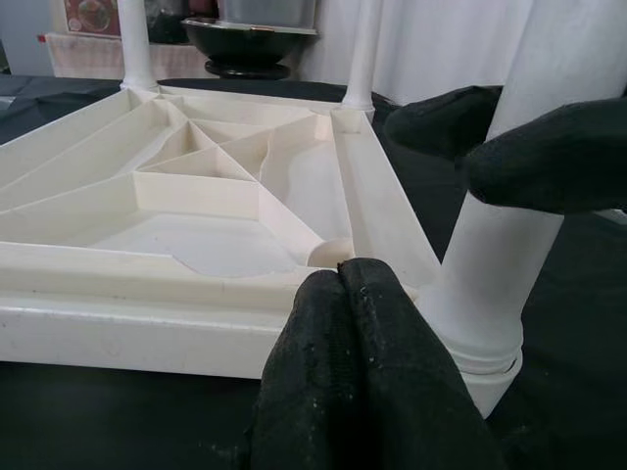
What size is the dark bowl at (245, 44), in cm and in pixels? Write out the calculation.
True size ≈ 22.9 cm
Edge pixels: (189, 37), (291, 50)
Apparent size = √((291 − 189)² + (50 − 37)²) = 103 px
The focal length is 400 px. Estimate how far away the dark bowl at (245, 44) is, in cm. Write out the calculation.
Depth = focal length × true size ÷ apparent size = 400 × 22.9 ÷ 103 = 88.9 cm
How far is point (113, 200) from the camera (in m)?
0.252
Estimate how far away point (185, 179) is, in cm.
26.1
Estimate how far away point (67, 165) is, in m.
0.277
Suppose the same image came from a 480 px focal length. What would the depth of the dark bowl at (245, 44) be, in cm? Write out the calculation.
Depth = focal length × true size ÷ apparent size = 480 × 22.9 ÷ 103 = 106.7 cm
